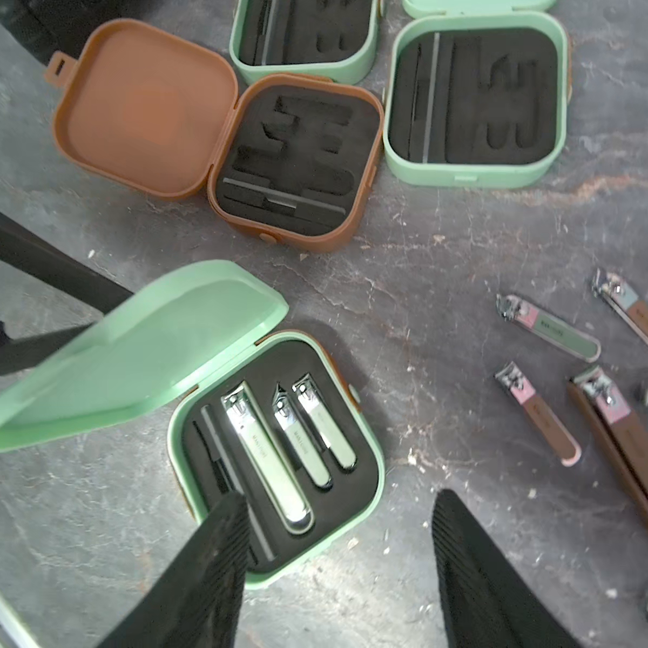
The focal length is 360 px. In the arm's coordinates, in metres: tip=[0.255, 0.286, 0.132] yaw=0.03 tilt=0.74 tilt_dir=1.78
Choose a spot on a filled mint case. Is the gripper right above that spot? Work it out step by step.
Filled mint case: pixel (378, 481)
Spot straight below the gripper: (378, 467)
Offset right in the image ≈ 0.000 m
Offset up in the image ≈ -0.007 m
Image right, in the arm's axes = (cos(yaw), sin(yaw)) = (cos(0.03), sin(0.03)) = (1.000, 0.030)
Image up, in the arm's axes = (-sin(yaw), cos(yaw)) = (-0.030, 1.000)
Move = offset right * image right + offset up * image up = 0.000 * (1.000, 0.030) + (-0.007) * (-0.030, 1.000) = (0.000, -0.007) m
New position = tip + move = (0.255, 0.286) + (0.000, -0.007) = (0.255, 0.279) m
Distance to move = sqrt(0.000^2 + (-0.007)^2) = 0.007 m
Lined up (within 0.02 m)? 0.007 < 0.02, so yes
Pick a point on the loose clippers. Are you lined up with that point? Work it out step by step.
Loose clippers: pixel (629, 449)
Spot straight below the gripper: (378, 467)
Offset right in the image ≈ 0.127 m
Offset up in the image ≈ 0.012 m
Image right, in the arm's axes = (cos(yaw), sin(yaw)) = (cos(0.03), sin(0.03)) = (1.000, 0.030)
Image up, in the arm's axes = (-sin(yaw), cos(yaw)) = (-0.030, 1.000)
Move = offset right * image right + offset up * image up = 0.127 * (1.000, 0.030) + 0.012 * (-0.030, 1.000) = (0.127, 0.016) m
New position = tip + move = (0.255, 0.286) + (0.127, 0.016) = (0.382, 0.302) m
Distance to move = sqrt(0.127^2 + 0.016^2) = 0.128 m
Lined up (within 0.02 m)? 0.128 >= 0.02, so no
